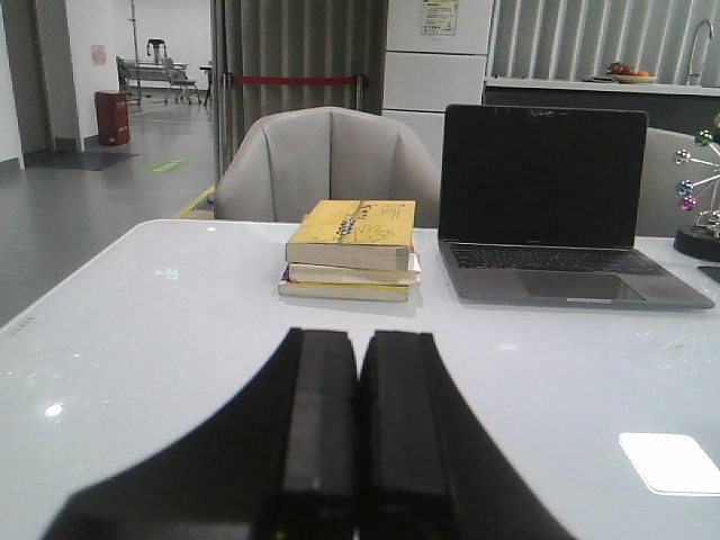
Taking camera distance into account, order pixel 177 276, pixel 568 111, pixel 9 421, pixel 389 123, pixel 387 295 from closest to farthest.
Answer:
pixel 9 421 → pixel 387 295 → pixel 177 276 → pixel 568 111 → pixel 389 123

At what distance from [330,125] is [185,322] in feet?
2.415

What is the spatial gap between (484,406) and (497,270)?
0.986ft

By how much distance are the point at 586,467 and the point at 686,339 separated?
27.1 cm

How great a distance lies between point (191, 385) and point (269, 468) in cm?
43.6

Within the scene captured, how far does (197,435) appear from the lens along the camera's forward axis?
7.6cm

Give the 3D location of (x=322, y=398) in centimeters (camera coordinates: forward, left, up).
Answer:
(9.1, 0.6, -2.5)

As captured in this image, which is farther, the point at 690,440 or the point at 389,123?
the point at 389,123

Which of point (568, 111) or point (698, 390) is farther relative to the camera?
point (568, 111)

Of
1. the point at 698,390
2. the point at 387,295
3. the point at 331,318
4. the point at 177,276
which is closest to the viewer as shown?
the point at 698,390

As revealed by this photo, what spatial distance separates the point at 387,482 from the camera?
71mm

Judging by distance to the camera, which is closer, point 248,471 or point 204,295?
point 248,471

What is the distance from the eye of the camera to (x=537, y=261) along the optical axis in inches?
30.60

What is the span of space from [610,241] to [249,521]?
0.884 meters

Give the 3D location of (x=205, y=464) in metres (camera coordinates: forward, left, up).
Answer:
(0.069, 0.019, -0.027)

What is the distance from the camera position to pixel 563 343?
57.1 centimetres

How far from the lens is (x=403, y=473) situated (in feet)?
0.240

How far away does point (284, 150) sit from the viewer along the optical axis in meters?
1.176

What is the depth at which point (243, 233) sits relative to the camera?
87.8 cm

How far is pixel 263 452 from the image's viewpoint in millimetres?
74

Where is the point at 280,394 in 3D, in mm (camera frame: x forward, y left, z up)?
(91, 13, -25)

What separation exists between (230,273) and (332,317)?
0.597ft

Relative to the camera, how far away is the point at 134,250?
2.570 feet
